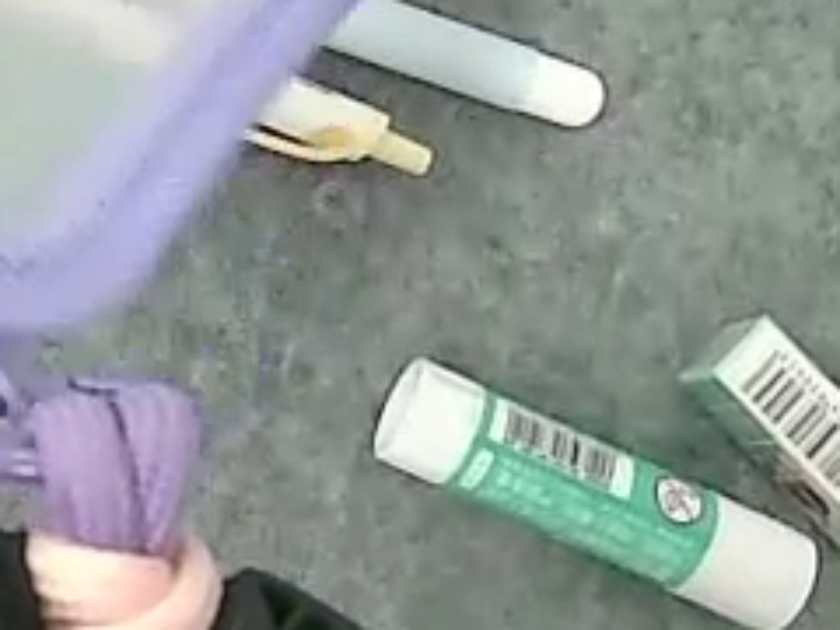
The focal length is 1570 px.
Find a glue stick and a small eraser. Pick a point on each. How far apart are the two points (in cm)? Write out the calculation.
Glue stick: pixel (449, 432), depth ≈ 27.5 cm
Small eraser: pixel (757, 383), depth ≈ 28.8 cm
Offset in the image plane ≈ 5.8 cm
Depth offset = 28.8 - 27.5 = 1.3 cm
Total distance = √(offset in the image plane² + depth offset²) = √(5.8² + 1.3²) = 5.9 cm
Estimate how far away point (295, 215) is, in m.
0.29
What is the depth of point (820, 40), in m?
0.31
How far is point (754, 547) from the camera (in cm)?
28.2
